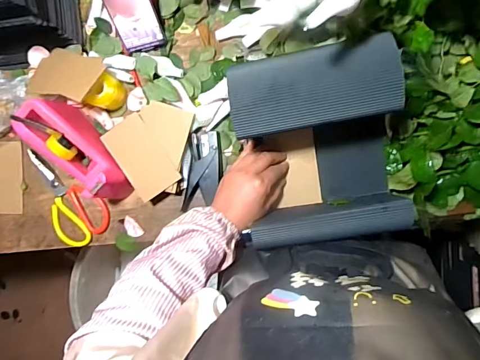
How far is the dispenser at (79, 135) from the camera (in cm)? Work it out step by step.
Opposite edges: (22, 103), (133, 190)
Actual span ≈ 23.8 cm
Apparent span = sqrt((133 - 22)^2 + (190 - 103)^2) = 141 px
Focal length ≈ 370 px
Depth = focal length * actual span / apparent span = 370 * 23.8 / 141 = 62.5 cm
